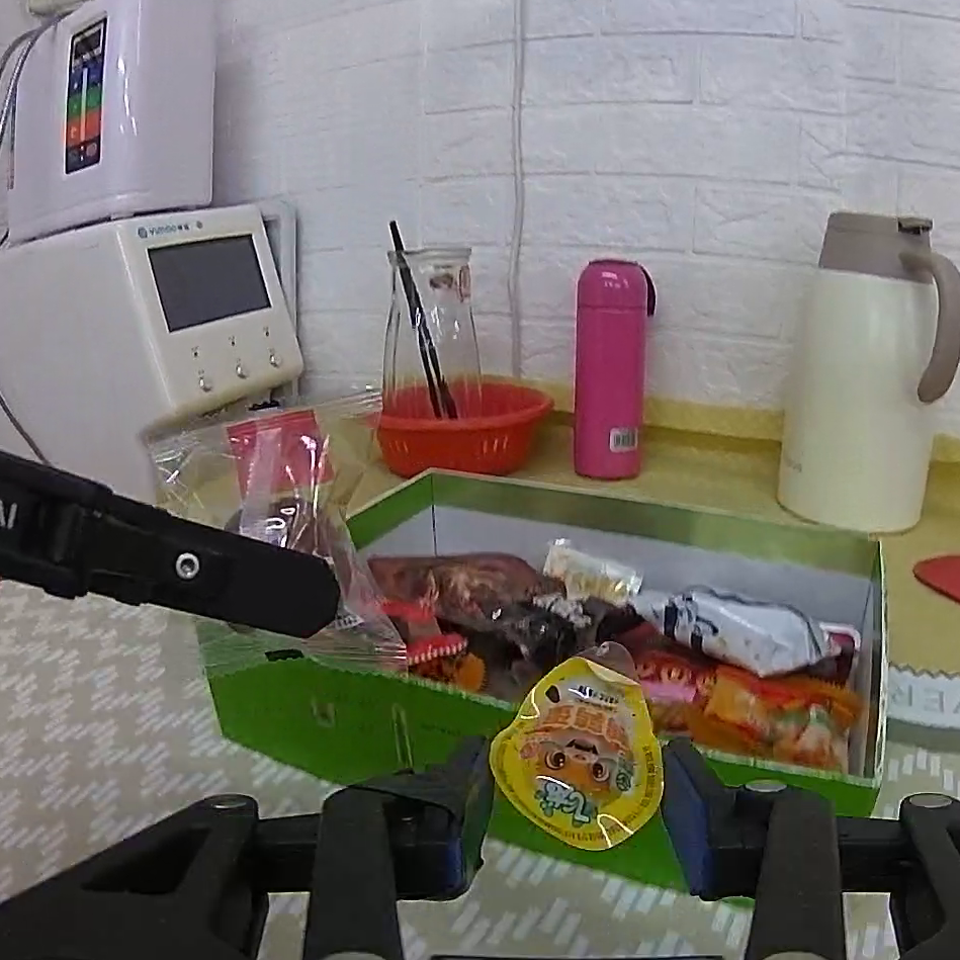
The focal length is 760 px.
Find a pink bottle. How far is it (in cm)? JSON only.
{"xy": [613, 290], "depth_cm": 62.1}
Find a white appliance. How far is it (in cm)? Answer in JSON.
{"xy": [112, 332], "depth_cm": 64.1}
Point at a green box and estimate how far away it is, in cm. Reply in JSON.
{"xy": [349, 724], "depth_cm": 27.7}
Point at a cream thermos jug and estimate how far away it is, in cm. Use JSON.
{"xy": [882, 332], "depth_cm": 52.7}
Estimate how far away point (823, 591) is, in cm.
40.2
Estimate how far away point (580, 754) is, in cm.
14.3
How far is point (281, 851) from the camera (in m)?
0.086
